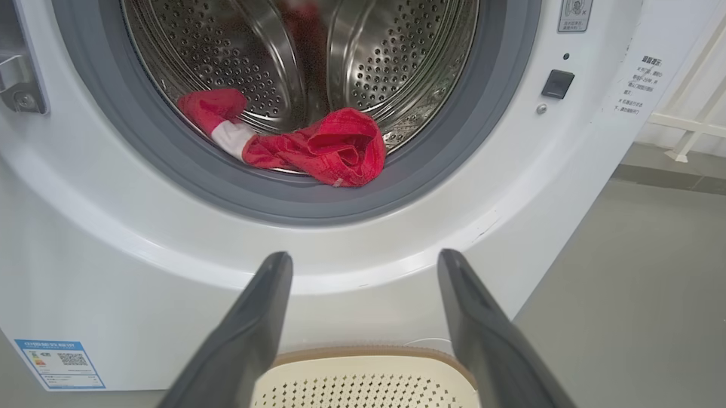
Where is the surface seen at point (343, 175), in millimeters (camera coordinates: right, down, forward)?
(-20, -28, 372)

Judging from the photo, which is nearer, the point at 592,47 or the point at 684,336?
the point at 592,47

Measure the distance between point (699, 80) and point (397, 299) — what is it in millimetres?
1602

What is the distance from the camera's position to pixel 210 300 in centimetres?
37.5

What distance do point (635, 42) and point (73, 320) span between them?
55.5 cm

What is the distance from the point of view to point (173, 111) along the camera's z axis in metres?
0.312

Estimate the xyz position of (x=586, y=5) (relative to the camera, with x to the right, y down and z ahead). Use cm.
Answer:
(16.3, -14.5, 27.3)

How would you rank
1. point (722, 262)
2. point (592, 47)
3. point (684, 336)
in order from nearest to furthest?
1. point (592, 47)
2. point (684, 336)
3. point (722, 262)

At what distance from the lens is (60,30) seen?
236 millimetres

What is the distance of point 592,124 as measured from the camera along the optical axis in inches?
12.27

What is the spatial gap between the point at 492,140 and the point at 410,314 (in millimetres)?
215

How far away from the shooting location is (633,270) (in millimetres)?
1025

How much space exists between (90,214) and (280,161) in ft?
0.566

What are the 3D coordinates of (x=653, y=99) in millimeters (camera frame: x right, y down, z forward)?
(238, -86, 301)

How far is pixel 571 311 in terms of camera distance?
81.1 cm

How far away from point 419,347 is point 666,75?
0.360 meters

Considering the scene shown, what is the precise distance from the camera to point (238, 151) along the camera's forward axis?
0.354 m

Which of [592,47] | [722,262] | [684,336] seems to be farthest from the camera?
[722,262]

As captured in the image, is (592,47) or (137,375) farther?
(137,375)

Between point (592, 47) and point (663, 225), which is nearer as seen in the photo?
point (592, 47)

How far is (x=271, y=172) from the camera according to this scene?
0.354 meters

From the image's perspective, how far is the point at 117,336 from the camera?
38.1 cm

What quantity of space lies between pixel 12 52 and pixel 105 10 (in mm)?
64
